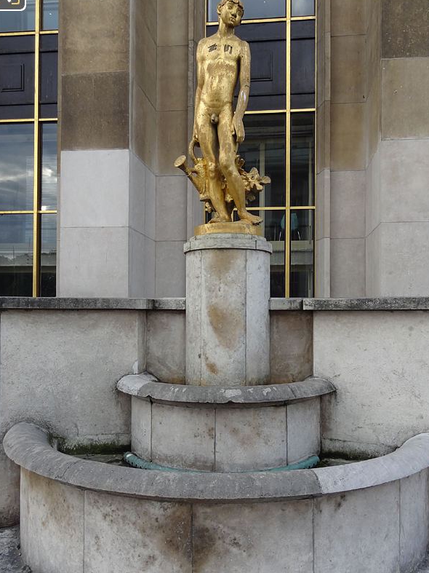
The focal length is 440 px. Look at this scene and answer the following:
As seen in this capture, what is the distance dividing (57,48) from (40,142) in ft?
6.51

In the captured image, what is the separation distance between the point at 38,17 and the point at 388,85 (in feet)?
24.1

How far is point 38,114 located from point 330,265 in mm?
6947

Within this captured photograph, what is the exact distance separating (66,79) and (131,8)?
5.63 feet

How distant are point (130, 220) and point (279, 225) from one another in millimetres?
3220

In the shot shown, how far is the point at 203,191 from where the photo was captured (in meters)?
5.35

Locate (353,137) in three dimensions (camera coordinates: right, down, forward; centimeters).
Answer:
(281, -299, 894)

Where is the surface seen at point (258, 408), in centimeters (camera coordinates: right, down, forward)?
(40, 110, 394)

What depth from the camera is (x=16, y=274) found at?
957 cm

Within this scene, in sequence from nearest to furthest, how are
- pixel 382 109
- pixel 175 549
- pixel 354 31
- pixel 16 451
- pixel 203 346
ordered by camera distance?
pixel 175 549 → pixel 16 451 → pixel 203 346 → pixel 382 109 → pixel 354 31

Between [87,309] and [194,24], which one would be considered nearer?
[87,309]

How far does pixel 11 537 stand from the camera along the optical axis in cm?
427

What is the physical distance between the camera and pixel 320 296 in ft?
29.1

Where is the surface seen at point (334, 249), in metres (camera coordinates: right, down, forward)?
(2.42, -0.74, 8.89)

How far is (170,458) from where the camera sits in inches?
161

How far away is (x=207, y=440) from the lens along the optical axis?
3956mm

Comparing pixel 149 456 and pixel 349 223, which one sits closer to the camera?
pixel 149 456

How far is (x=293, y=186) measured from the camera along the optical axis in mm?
9455

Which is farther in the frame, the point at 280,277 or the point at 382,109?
the point at 280,277

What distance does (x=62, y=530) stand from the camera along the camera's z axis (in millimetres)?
3387

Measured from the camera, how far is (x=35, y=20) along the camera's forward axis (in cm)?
971

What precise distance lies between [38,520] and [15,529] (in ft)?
3.77

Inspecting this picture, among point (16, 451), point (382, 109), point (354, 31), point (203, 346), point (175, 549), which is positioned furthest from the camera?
point (354, 31)
